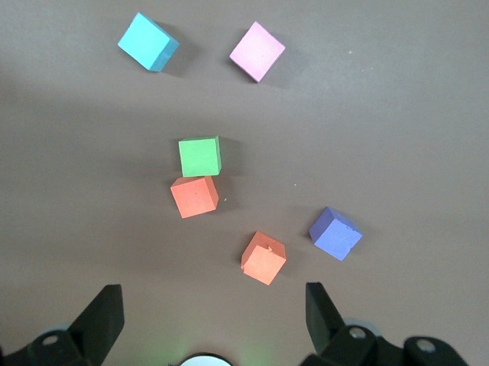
Would a hand coming straight in from the right edge of the frame pass the pink block @ [258, 50]'s horizontal position before reaching the light blue block @ [145, 40]'s? Answer: Yes.
A tray lid slides in from the camera's right side. Which is hidden last: the pink block @ [258, 50] or the light blue block @ [145, 40]? Answer: The light blue block.
After a vertical cut through the gripper's center, which piece, right or left, should I keep to get rid of the green block @ [200, 157]? Answer: Right.
From the camera's view, is it false that the orange block @ [263, 261] is to the left of the gripper? Answer: Yes.
